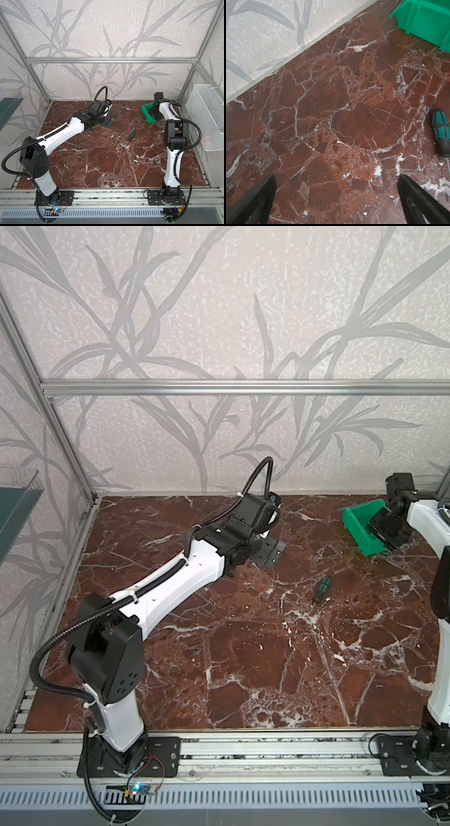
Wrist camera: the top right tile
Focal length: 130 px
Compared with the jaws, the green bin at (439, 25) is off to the right.
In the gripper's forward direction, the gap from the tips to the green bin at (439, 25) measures 0.249 metres.
